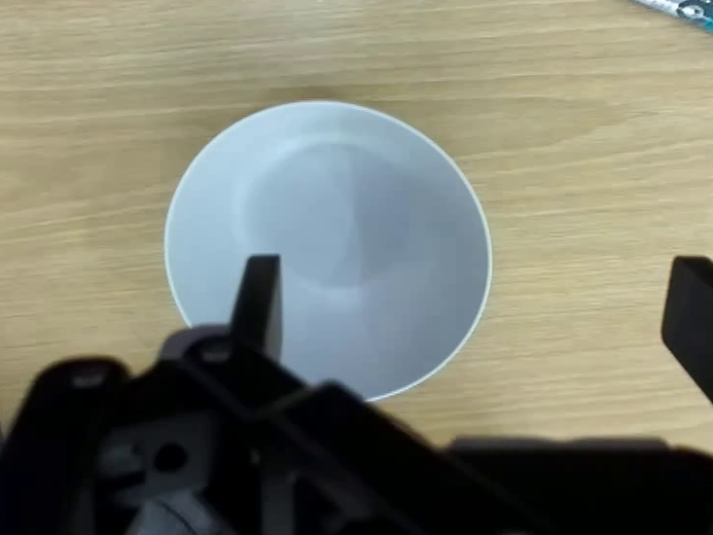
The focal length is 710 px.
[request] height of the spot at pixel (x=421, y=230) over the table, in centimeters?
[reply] It's 2.6 cm up.
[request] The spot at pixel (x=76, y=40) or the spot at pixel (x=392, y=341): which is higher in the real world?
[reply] The spot at pixel (x=392, y=341) is higher.
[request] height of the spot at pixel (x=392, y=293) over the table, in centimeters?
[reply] Its height is 3.0 cm.
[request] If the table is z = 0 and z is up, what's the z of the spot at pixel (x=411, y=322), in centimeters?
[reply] It's 5.2 cm up.
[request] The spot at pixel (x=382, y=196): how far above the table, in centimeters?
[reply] Its height is 1.7 cm.
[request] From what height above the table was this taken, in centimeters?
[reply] The camera is at 40.3 cm.
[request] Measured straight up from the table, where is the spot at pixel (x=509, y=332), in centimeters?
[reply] It's 0.0 cm up.
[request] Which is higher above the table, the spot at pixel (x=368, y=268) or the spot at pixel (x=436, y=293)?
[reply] The spot at pixel (x=436, y=293) is higher.
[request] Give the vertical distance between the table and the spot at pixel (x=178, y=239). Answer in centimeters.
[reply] Its height is 6.9 cm.
